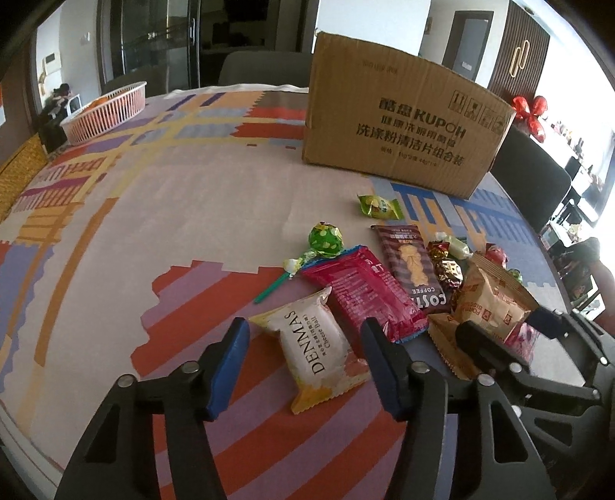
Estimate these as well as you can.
The Euclidean distance from the pink wrapper @ (363, 292) to the white cheese-ball packet @ (317, 346) measures 4.8 cm.
The Euclidean distance from the brown coffee-biscuit pack @ (413, 265) to the patterned tablecloth @ (162, 215) measures 21.9 cm.
The Euclidean distance from the spot at (223, 241) to the spot at (166, 361) measures 9.8 cm.
The Euclidean distance from the spot at (455, 250) to the spot at (452, 383) measures 14.3 cm.
The Euclidean distance from the spot at (334, 104) to the spot at (493, 290) measures 20.6 cm.
